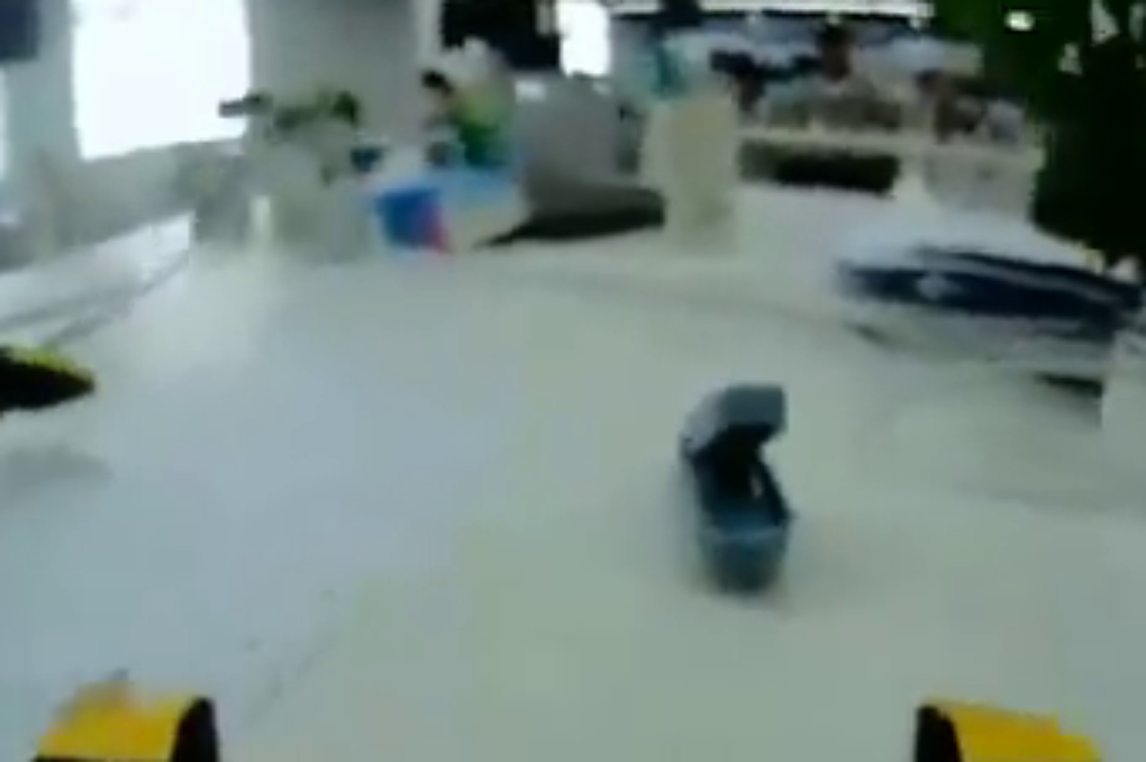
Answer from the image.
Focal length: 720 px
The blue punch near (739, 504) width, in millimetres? Approximately 26 millimetres.
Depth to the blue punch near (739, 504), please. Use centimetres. Close to 20.5 centimetres.
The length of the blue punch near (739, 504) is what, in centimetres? 5.7 centimetres end to end.
